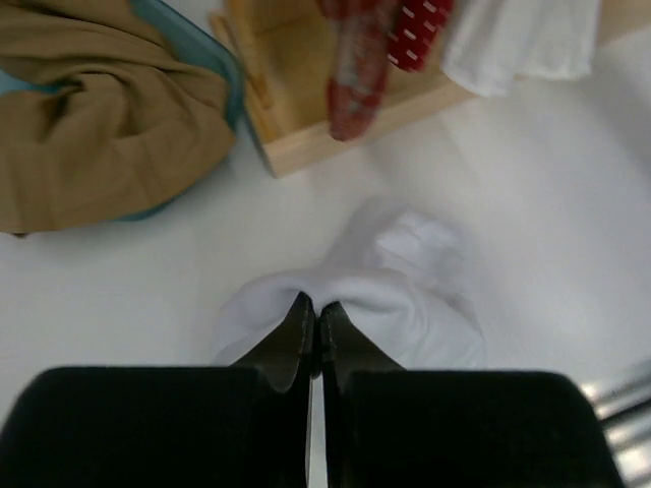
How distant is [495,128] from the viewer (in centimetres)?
48.0

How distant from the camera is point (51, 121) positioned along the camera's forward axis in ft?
1.263

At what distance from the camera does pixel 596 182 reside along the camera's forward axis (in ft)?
1.472

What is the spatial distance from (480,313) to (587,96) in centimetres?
31.6

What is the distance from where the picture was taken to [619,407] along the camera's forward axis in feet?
1.225

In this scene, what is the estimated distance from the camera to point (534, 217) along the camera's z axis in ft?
1.442

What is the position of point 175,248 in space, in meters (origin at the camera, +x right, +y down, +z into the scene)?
(-0.173, 0.001, 0.453)

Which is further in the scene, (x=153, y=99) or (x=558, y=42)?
(x=153, y=99)

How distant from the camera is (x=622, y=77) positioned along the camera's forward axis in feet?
1.620

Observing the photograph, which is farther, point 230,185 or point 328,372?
point 230,185

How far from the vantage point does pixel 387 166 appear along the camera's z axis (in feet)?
1.546

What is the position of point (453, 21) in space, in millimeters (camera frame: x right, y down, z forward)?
(77, -138, 240)

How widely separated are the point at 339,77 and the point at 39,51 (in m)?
0.377

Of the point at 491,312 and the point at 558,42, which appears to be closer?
the point at 558,42

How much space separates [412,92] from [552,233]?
0.728 feet

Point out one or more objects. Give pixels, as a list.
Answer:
- skirt (408, 300)

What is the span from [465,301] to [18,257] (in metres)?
0.509

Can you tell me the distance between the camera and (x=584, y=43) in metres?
0.259
